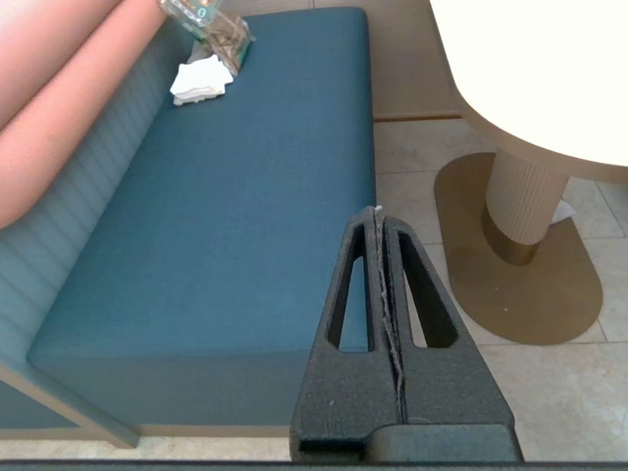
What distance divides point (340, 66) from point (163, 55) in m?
0.44

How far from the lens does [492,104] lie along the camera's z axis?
1.343 feet

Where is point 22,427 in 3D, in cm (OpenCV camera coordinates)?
(-61.9, 41.0, 93.3)

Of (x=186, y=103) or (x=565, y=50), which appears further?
(x=186, y=103)

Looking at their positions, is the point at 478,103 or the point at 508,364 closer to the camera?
the point at 478,103

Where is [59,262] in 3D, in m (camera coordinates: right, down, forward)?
(-0.414, 0.044, 0.715)

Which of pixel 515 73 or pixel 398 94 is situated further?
pixel 398 94

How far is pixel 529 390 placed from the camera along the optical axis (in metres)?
0.96

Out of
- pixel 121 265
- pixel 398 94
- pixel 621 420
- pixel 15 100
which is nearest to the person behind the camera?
pixel 15 100

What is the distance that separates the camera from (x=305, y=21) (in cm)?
128.3

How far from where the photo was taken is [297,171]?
824 mm

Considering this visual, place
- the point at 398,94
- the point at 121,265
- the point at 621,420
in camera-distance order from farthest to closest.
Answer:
the point at 398,94
the point at 621,420
the point at 121,265

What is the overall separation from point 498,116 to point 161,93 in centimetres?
89.9

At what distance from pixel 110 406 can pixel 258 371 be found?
35.0 cm

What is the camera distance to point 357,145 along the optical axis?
2.816ft

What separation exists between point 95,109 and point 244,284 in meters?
0.41

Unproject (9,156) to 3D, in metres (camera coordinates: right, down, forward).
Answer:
(-0.406, -0.106, 0.592)

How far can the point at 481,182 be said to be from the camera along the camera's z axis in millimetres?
1397

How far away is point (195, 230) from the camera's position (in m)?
0.75

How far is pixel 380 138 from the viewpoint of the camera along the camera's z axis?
5.330 feet

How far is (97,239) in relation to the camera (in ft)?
2.54

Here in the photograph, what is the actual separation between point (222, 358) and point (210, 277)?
5.29 inches

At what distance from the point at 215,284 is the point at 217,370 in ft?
0.42
